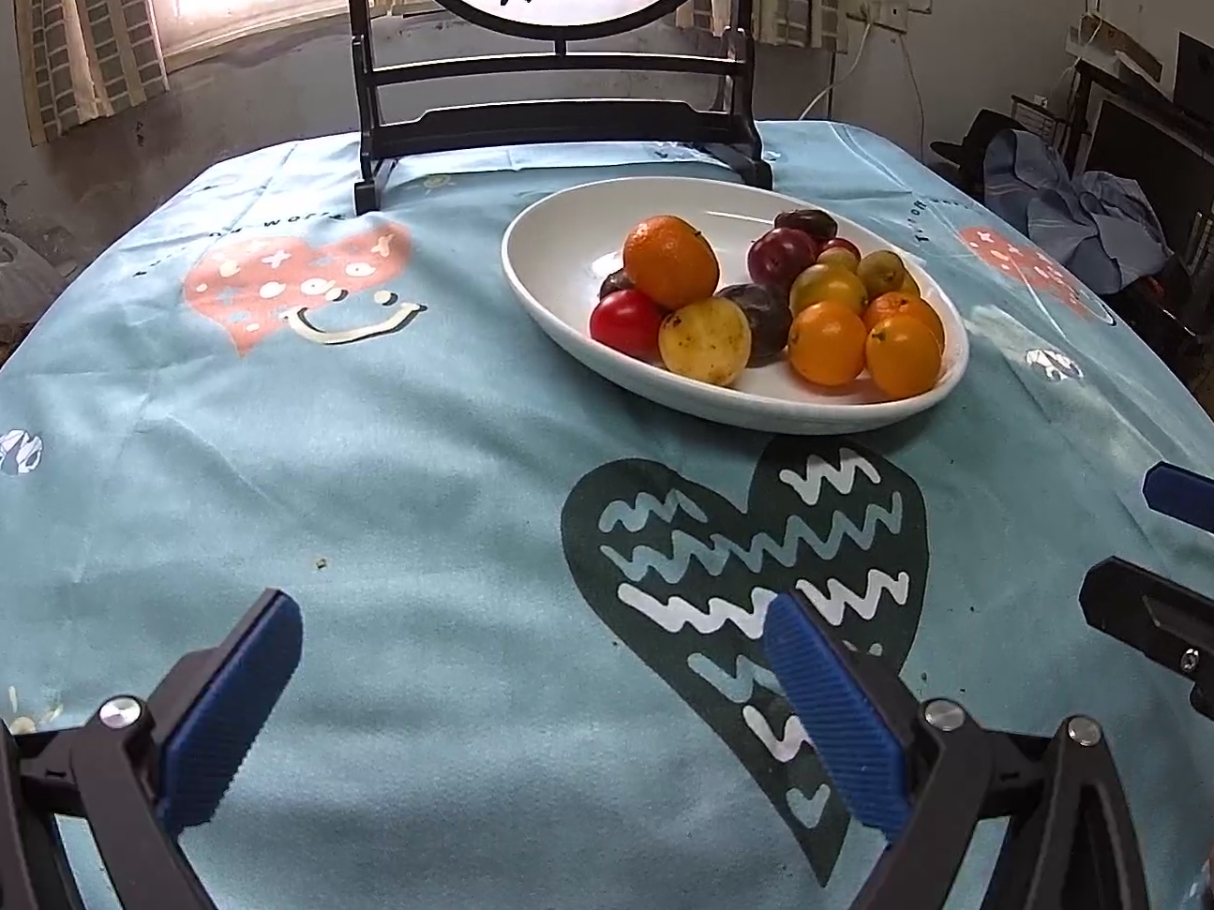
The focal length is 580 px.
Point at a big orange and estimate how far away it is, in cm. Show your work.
Location: (668, 259)
Edges: (641, 222), (697, 301)
Size in the image = sqrt((697 - 641)^2 + (301 - 222)^2) = 97 px
Physical size ≈ 4.1 cm
Distance = focal length * physical size / size in the image = 580 * 4.1 / 97 = 24.5 cm
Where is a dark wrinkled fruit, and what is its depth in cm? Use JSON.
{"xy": [767, 314], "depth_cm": 24.4}
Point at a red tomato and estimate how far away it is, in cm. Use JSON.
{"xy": [626, 318], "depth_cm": 24.0}
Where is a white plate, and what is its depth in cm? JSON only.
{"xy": [564, 242], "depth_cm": 32.7}
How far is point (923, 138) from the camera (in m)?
1.02
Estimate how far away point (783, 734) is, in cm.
14.0
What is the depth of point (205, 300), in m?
0.32
